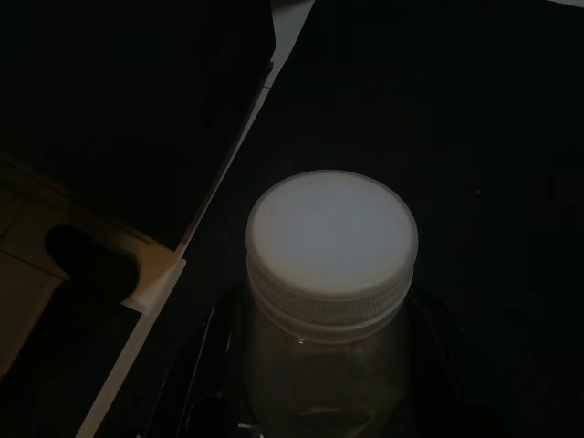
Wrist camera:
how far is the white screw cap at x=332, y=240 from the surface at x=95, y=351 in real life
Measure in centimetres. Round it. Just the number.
43
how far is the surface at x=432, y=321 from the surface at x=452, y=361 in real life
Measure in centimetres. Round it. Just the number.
1
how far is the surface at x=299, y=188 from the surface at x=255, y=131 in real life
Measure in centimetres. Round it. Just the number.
39
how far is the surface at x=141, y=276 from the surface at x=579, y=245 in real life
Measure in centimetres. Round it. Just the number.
48
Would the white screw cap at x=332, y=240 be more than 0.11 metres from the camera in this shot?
No.
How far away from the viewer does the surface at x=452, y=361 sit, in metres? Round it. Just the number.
0.07
